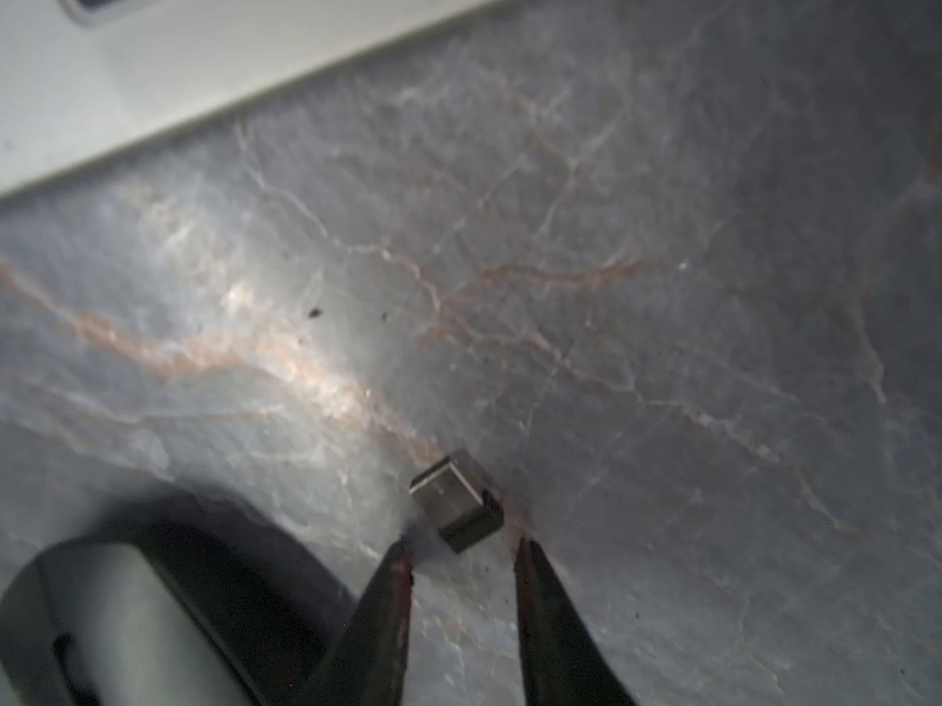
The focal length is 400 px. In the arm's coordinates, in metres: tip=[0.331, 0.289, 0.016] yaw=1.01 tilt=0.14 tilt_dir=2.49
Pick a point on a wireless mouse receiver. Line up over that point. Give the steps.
Wireless mouse receiver: pixel (457, 501)
Spot straight below the gripper: (462, 555)
Offset right in the image ≈ -0.001 m
Offset up in the image ≈ 0.018 m
Image right, in the arm's axes = (cos(yaw), sin(yaw)) = (cos(1.01), sin(1.01)) = (0.532, 0.847)
Image up, in the arm's axes = (-sin(yaw), cos(yaw)) = (-0.847, 0.532)
Move = offset right · image right + offset up · image up = -0.001 · (0.532, 0.847) + 0.018 · (-0.847, 0.532) = (-0.016, 0.009) m
Goal = tip + move = (0.331, 0.289) + (-0.016, 0.009) = (0.315, 0.298) m
Distance to move = √((-0.016)² + 0.009²) = 0.018 m
Lined up to begin with (within 0.02 m)? 0.018 < 0.02, so yes
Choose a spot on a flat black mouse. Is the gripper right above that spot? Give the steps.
Flat black mouse: pixel (94, 623)
Spot straight below the gripper: (462, 555)
Offset right in the image ≈ -0.077 m
Offset up in the image ≈ 0.000 m
Image right, in the arm's axes = (cos(yaw), sin(yaw)) = (cos(1.01), sin(1.01)) = (0.532, 0.847)
Image up, in the arm's axes = (-sin(yaw), cos(yaw)) = (-0.847, 0.532)
Move = offset right · image right + offset up · image up = -0.077 · (0.532, 0.847) + 0.000 · (-0.847, 0.532) = (-0.041, -0.065) m
Goal = tip + move = (0.331, 0.289) + (-0.041, -0.065) = (0.290, 0.224) m
Distance to move = √((-0.041)² + (-0.065)²) = 0.077 m
Lined up (within 0.02 m)? 0.077 ≥ 0.02, so no
